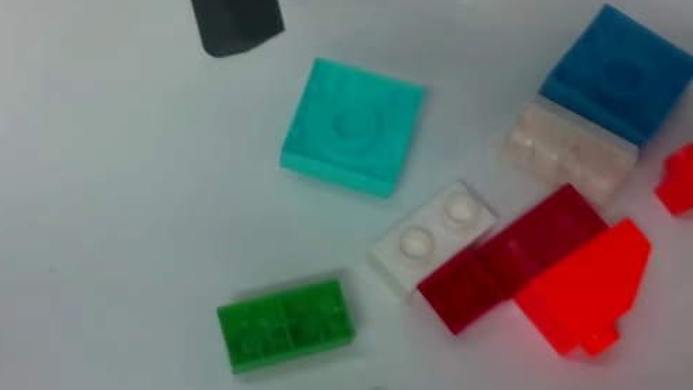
Operator: I'm curious how wide the dark red block near (559, 223) is.
Robot: 0.014 metres
Operator: So how long's the dark red block near (559, 223)?
(A) 0.032 metres
(B) 0.015 metres
Robot: (A)
